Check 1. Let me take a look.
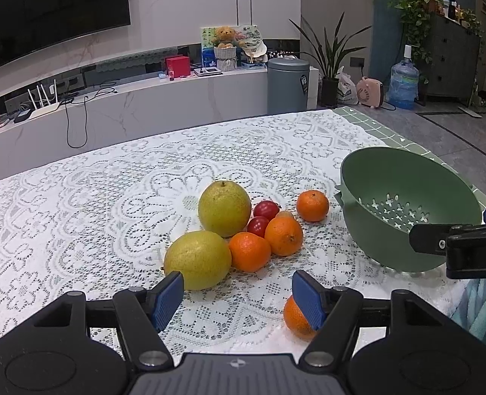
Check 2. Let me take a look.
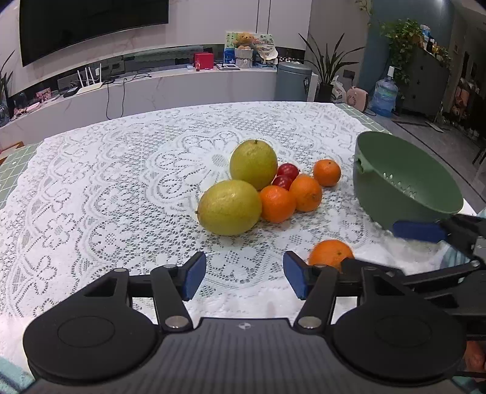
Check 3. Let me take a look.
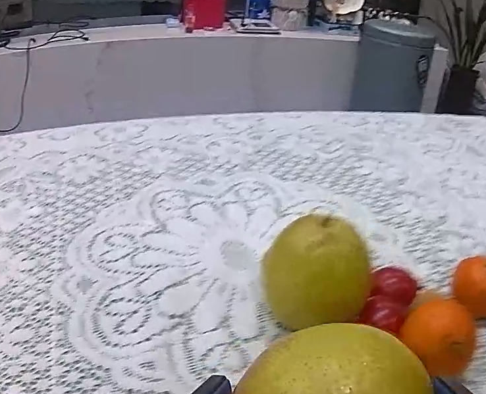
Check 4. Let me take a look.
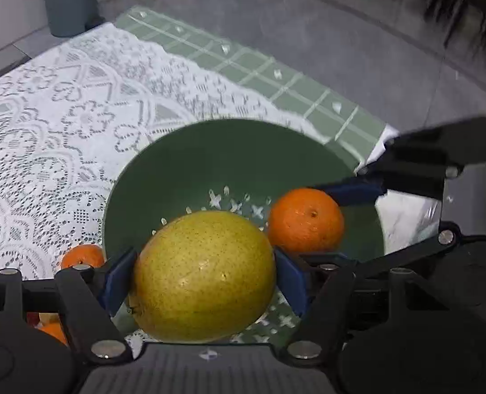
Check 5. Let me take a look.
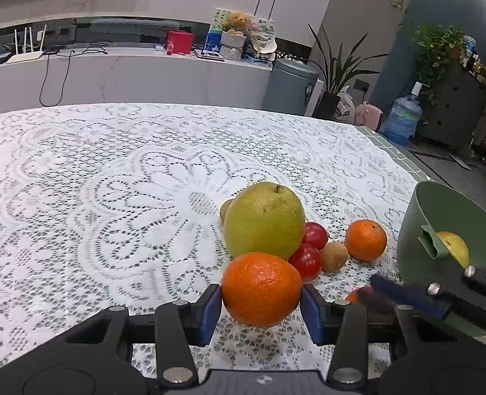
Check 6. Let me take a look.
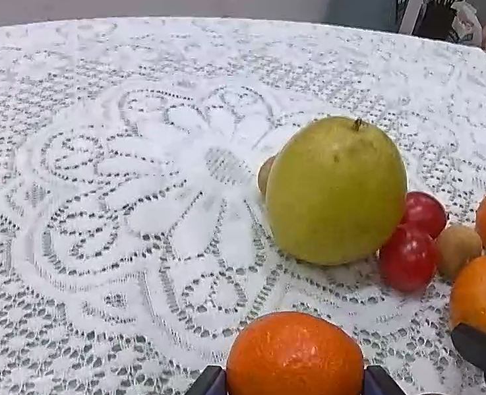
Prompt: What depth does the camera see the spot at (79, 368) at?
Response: Approx. 0.17 m.

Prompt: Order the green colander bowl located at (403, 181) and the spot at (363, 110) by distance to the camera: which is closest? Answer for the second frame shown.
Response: The green colander bowl located at (403, 181).

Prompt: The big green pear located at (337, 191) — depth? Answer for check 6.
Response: Approx. 0.19 m.

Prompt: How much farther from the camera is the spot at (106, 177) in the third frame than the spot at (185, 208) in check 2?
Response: 0.17 m.

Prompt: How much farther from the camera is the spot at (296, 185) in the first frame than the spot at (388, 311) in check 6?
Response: 0.22 m.

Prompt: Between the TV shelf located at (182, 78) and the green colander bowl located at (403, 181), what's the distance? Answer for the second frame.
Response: Approx. 1.46 m.

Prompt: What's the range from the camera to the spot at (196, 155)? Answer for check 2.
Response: Approx. 0.37 m.

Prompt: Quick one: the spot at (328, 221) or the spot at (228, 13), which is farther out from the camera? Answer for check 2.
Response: The spot at (228, 13).

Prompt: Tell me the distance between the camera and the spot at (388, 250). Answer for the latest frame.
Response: Approx. 0.22 m.

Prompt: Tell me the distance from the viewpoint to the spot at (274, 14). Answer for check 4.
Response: Approx. 1.52 m.

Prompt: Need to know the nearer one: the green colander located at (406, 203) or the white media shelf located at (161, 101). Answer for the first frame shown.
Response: The green colander.

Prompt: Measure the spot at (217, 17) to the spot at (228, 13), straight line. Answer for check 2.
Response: Approx. 0.08 m.

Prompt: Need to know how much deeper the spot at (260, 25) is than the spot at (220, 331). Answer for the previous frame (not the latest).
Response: Approx. 1.39 m.

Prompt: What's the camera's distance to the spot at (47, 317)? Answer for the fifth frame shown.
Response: Approx. 0.15 m.

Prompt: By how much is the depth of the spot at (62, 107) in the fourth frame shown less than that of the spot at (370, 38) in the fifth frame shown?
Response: 1.51 m.

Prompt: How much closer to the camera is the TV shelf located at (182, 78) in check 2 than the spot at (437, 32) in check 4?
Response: 0.54 m.

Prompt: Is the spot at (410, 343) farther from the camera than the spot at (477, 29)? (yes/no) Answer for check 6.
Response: No.

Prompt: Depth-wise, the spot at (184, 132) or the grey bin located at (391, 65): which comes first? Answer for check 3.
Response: The spot at (184, 132).

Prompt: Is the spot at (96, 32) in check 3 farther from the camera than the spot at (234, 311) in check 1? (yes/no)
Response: Yes.

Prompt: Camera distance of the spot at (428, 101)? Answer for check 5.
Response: Approx. 2.15 m.

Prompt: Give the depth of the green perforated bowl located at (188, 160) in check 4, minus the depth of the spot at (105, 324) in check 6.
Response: 0.09 m.

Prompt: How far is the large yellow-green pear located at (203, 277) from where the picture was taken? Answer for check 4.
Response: Approx. 0.12 m.

